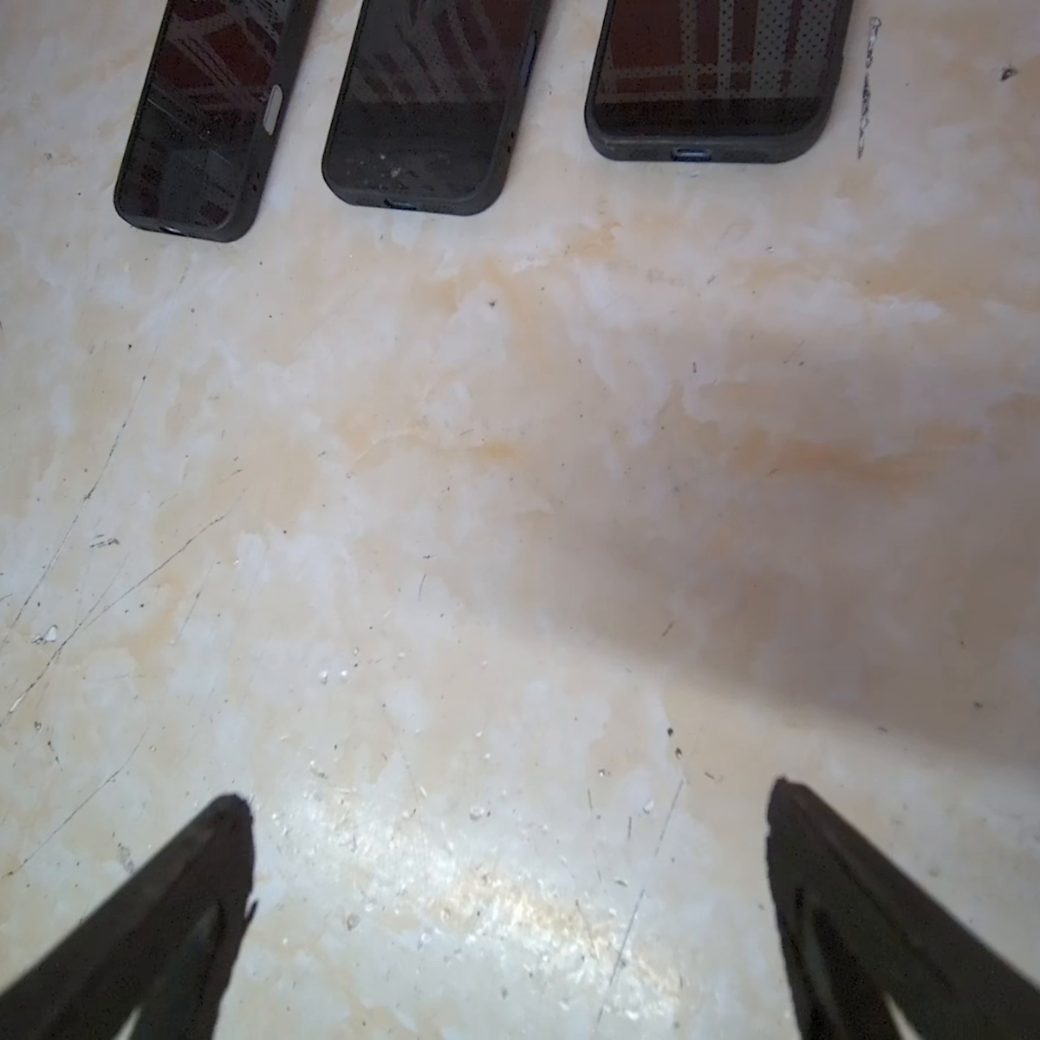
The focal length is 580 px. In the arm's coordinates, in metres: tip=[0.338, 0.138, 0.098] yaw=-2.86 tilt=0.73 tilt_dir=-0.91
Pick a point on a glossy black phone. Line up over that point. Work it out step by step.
Glossy black phone: pixel (230, 45)
Where the gripper would land: (591, 747)
Error right in the picture: about -0.141 m
Error up in the picture: about 0.258 m
Picture right, in the arm's axes = (cos(yaw), sin(yaw)) = (cos(-2.86), sin(-2.86)) = (-0.961, -0.278)
Picture up, in the arm's axes = (-sin(yaw), cos(yaw)) = (0.278, -0.961)
Move = error right * picture right + error up * picture up = -0.141 * (-0.961, -0.278) + 0.258 * (0.278, -0.961) = (0.207, -0.209) m
Target = tip + move = (0.338, 0.138) + (0.207, -0.209) = (0.545, -0.071) m
Distance to move = sqrt(0.207^2 + (-0.209)^2) = 0.294 m
Lined up to begin with (within 0.02 m)? 0.294 >= 0.02, so no
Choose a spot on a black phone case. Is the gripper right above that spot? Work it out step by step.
Black phone case: pixel (622, 146)
Where the gripper would land: (591, 747)
Error right in the picture: about 0.018 m
Error up in the picture: about 0.174 m
Picture right, in the arm's axes = (cos(yaw), sin(yaw)) = (cos(-2.86), sin(-2.86)) = (-0.961, -0.278)
Picture up, in the arm's axes = (-sin(yaw), cos(yaw)) = (0.278, -0.961)
Move = error right * picture right + error up * picture up = 0.018 * (-0.961, -0.278) + 0.174 * (0.278, -0.961) = (0.031, -0.172) m
Target = tip + move = (0.338, 0.138) + (0.031, -0.172) = (0.369, -0.034) m
Distance to move = sqrt(0.031^2 + (-0.172)^2) = 0.175 m
Lined up (within 0.02 m)? 0.175 >= 0.02, so no
